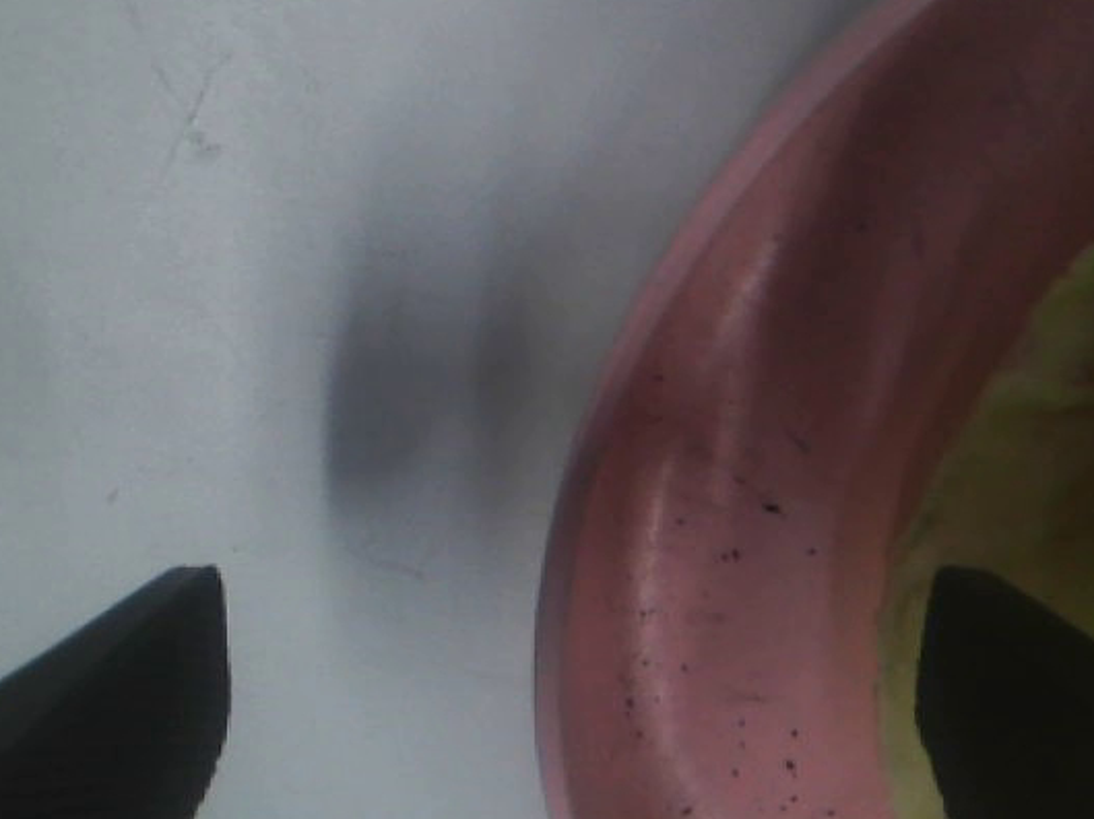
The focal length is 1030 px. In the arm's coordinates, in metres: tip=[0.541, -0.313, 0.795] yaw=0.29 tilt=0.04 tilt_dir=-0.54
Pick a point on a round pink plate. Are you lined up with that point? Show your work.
Round pink plate: pixel (849, 281)
Spot straight below the gripper: (571, 515)
Error right in the picture ≈ 0.037 m
Error up in the picture ≈ 0.035 m
Picture right, in the arm's axes = (cos(yaw), sin(yaw)) = (cos(0.29), sin(0.29)) = (0.958, 0.286)
Picture up, in the arm's axes = (-sin(yaw), cos(yaw)) = (-0.286, 0.958)
Move = error right × picture right + error up × picture up = 0.037 × (0.958, 0.286) + 0.035 × (-0.286, 0.958) = (0.025, 0.044) m
Goal = tip + move = (0.541, -0.313) + (0.025, 0.044) = (0.566, -0.269) m
Distance to move = √(0.025² + 0.044²) = 0.051 m
Lined up (within 0.02 m)? 0.051 ≥ 0.02, so no
